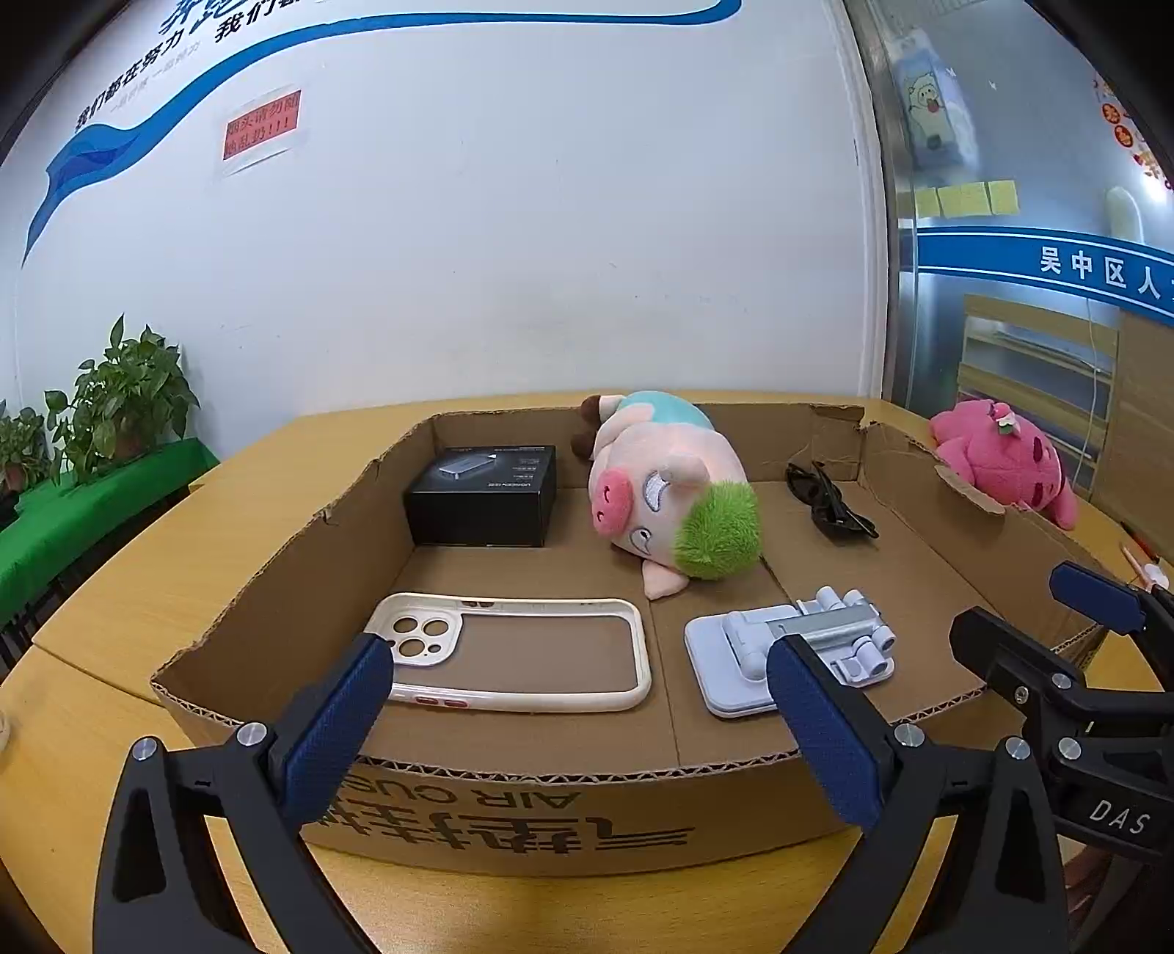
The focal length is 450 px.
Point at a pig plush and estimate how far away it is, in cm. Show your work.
Position in the image: (670, 492)
Edge pixels: (590, 502), (747, 481)
Apparent size = sqrt((747 - 590)^2 + (502 - 481)^2) = 158 px
Real size ≈ 9.7 cm
Depth = focal length * real size / apparent size = 450 * 9.7 / 158 = 27.6 cm
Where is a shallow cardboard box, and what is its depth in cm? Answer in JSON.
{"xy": [662, 783], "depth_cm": 8.7}
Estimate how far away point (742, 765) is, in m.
0.088
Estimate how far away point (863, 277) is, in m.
0.798
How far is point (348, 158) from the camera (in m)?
0.634
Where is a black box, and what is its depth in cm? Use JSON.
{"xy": [475, 494], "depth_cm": 30.9}
